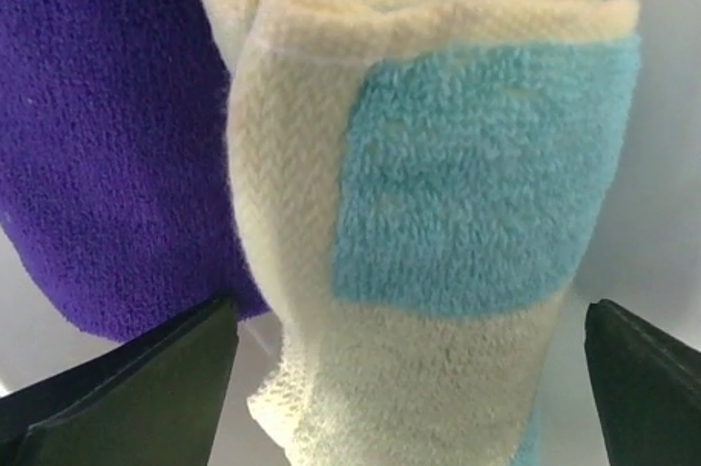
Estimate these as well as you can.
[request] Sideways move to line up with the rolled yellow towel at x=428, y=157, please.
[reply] Right: 0.4 cm.
